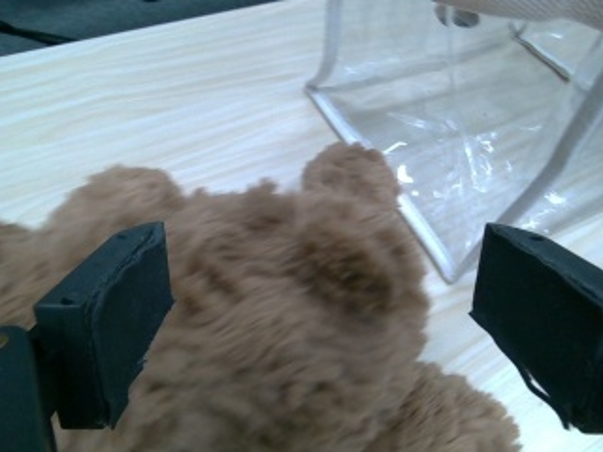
Question: Of point 487,377 and point 406,189, which one is farther from the camera? Reply in plain English.
Answer: Checking point 406,189 against point 487,377, the farther from the camera turns out to be point 406,189.

Question: Point 63,300 vs point 362,95: is the first one nearer the camera?
Answer: Yes.

Question: What is the depth value of point 289,253 (inches)? Reply in plain English.
Answer: Point 289,253 appears at a camera distance of 5.4 in.

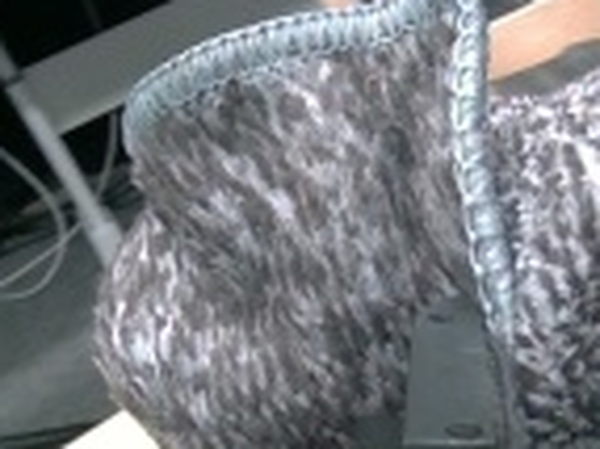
Question: Of point 90,73 and point 350,207, which one is farther from the camera? Reply in plain English.
Answer: Checking point 350,207 against point 90,73, the farther from the camera turns out to be point 90,73.

Question: Point 127,10 vs point 354,316: is the first one nearer the camera?
Answer: No.

Question: What is the depth value of point 522,27 (inches)? Reply in plain English.
Answer: Point 522,27 appears at a camera distance of 14.3 in.

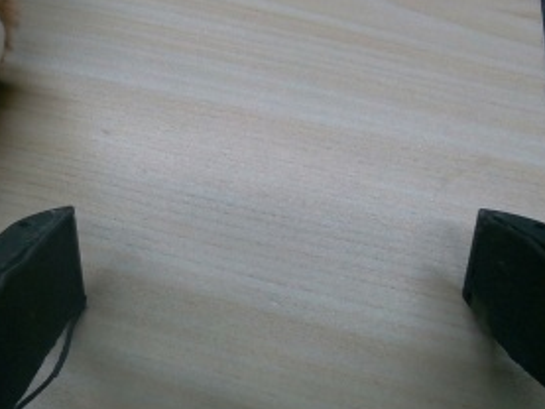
Question: Of point 398,402 and point 355,79, which one is farther from the camera? Reply in plain English.
Answer: Checking point 355,79 against point 398,402, the farther from the camera turns out to be point 355,79.

Question: Point 390,28 vs point 422,179: is the first one nearer the camera?
Answer: No.

Question: What is the depth value of point 178,154 (inches)? Reply in plain English.
Answer: Point 178,154 appears at a camera distance of 4.7 in.

